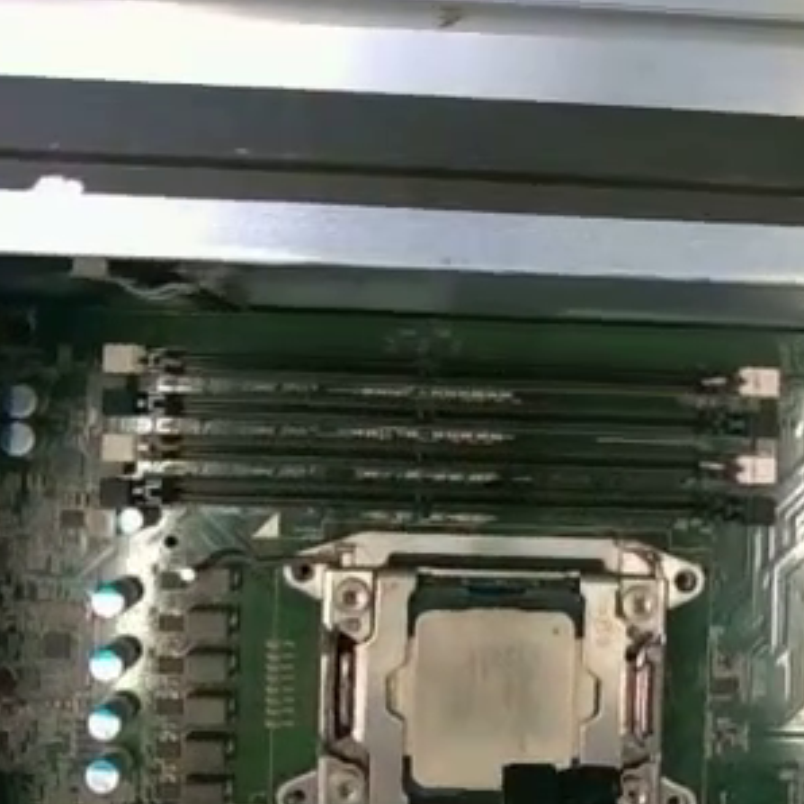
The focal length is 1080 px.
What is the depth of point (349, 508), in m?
0.26
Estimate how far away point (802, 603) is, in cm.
26.7
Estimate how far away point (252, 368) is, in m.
0.26
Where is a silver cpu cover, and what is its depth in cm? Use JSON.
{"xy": [484, 654], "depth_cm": 25.5}
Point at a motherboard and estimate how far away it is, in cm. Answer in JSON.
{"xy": [190, 613], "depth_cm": 25.3}
